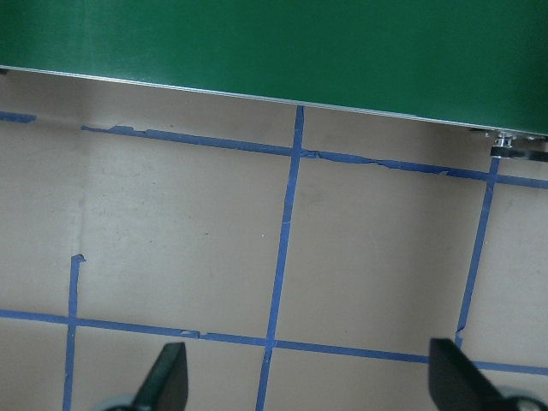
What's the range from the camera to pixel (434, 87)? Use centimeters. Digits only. 39.2
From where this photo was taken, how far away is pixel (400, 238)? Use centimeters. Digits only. 48.9
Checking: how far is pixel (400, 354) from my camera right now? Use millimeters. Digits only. 511
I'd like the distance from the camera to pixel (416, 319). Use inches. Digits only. 19.9
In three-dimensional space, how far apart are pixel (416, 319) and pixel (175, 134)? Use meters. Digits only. 0.377
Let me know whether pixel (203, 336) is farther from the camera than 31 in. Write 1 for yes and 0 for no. 0
